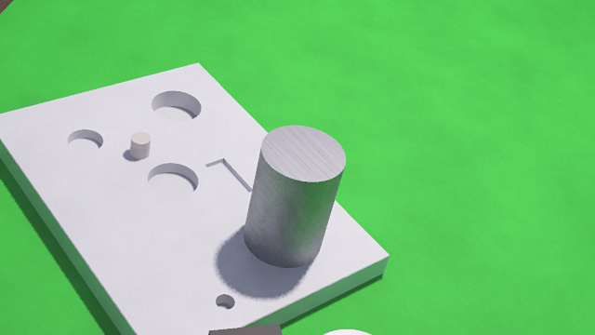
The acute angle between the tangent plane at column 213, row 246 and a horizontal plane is 0 deg.
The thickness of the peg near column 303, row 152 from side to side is 45 millimetres.
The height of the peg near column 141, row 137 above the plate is 12 millimetres.
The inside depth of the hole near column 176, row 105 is 13 millimetres.
